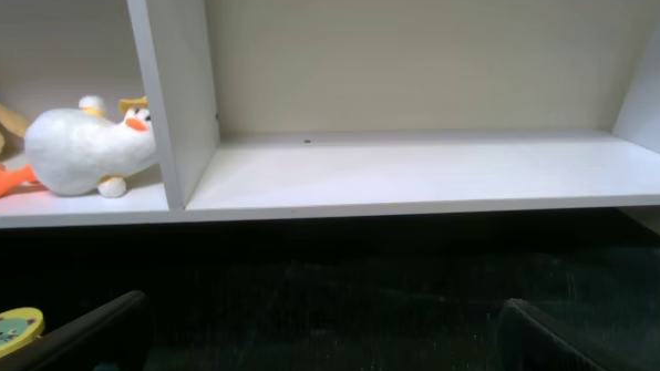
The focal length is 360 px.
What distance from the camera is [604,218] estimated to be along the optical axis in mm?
463

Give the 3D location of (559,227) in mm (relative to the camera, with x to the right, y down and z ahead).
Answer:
(281, 52, 444)

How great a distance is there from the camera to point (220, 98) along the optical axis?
1.490 feet

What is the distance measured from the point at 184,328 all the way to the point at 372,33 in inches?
14.72

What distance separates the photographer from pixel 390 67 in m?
0.455

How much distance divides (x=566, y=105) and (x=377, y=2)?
29.6 cm

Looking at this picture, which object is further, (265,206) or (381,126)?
(381,126)

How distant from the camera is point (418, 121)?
491 mm

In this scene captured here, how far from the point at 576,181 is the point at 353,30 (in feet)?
0.952

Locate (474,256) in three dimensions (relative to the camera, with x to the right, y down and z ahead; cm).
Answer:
(15.6, 7.7, 39.3)

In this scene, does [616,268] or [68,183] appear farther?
[616,268]

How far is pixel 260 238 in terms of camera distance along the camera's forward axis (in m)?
0.423

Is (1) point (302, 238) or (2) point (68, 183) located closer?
(2) point (68, 183)

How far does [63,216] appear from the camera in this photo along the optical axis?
29.9cm

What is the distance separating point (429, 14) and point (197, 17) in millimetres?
262

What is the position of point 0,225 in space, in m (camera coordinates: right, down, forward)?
(-0.275, 0.033, 0.296)

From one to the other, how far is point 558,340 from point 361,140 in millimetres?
394

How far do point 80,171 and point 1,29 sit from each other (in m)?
0.219

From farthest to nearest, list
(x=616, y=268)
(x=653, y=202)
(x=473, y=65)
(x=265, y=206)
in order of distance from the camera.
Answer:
1. (x=473, y=65)
2. (x=616, y=268)
3. (x=653, y=202)
4. (x=265, y=206)

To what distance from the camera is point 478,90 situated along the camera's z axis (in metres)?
0.477

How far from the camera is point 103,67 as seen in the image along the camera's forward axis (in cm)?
40.4

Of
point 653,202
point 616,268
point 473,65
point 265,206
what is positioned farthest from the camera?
point 473,65

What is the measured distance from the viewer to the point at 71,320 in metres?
0.310
